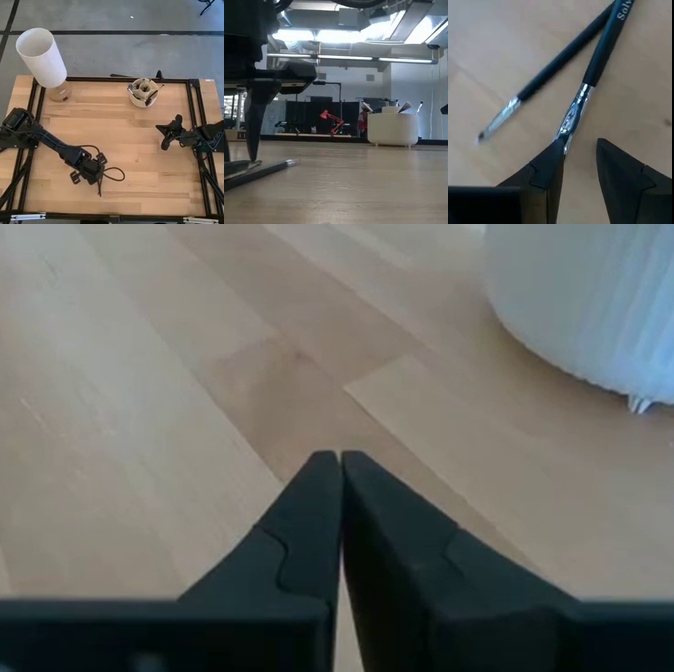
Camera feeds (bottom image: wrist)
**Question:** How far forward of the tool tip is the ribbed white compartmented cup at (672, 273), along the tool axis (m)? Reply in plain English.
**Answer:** The gripper's remaining advance to be level with the ribbed white compartmented cup at (672, 273) is 0.065m.

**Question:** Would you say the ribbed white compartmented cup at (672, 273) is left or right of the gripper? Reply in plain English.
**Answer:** Compared with the jaws, the ribbed white compartmented cup at (672, 273) is off to the right.

